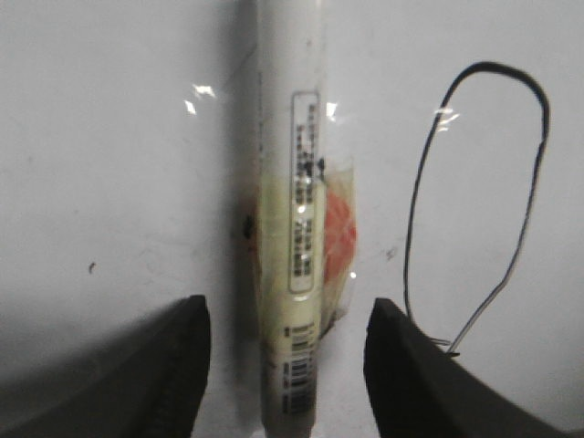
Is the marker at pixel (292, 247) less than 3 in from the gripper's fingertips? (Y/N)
Y

